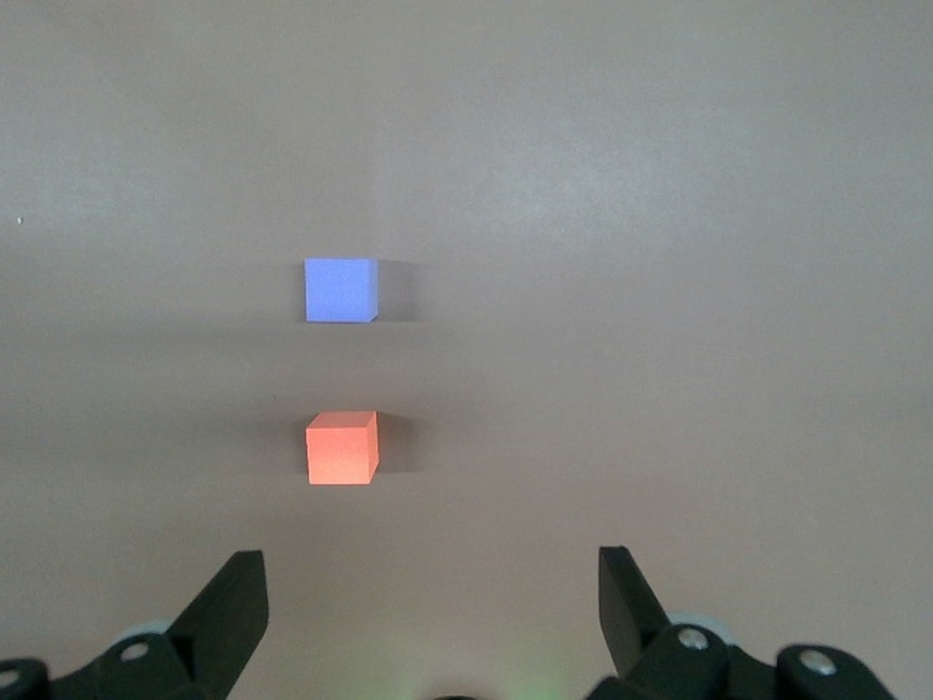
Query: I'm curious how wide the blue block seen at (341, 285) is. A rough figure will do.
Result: around 66 mm
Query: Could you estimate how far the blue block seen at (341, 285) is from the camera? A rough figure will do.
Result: around 537 mm
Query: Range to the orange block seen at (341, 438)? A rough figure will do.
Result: around 566 mm
